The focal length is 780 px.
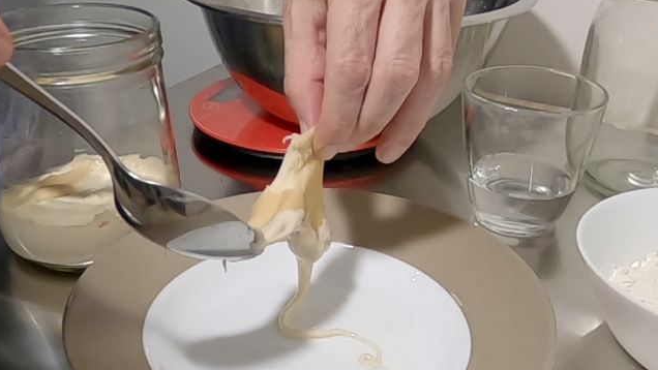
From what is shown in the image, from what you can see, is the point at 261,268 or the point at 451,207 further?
the point at 451,207

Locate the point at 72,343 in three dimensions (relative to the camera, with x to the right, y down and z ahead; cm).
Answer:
(-14, 9, 42)

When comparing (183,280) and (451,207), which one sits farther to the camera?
(451,207)

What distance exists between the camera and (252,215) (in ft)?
1.72

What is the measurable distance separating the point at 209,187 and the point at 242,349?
0.24m

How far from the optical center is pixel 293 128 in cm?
77

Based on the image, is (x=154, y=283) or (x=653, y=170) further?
(x=653, y=170)

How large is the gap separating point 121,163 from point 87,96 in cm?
12

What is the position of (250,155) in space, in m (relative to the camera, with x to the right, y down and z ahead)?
(-0.08, -0.03, 0.75)

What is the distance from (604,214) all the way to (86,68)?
371 mm

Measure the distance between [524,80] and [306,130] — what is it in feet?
0.80

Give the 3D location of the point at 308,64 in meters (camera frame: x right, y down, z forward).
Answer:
(-0.01, -0.08, 0.54)

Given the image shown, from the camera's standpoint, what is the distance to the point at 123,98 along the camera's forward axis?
576mm

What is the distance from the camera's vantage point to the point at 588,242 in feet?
1.72

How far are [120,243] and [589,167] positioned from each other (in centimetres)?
44

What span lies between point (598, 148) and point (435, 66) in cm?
28

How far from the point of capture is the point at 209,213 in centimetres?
47

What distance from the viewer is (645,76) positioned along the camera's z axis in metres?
0.74

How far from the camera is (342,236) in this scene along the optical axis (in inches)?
23.7

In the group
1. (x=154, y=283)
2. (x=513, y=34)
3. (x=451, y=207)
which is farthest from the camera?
(x=513, y=34)

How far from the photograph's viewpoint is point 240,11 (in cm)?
67

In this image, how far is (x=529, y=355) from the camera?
0.44 meters

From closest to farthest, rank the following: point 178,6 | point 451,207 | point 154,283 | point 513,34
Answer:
point 154,283 → point 451,207 → point 513,34 → point 178,6
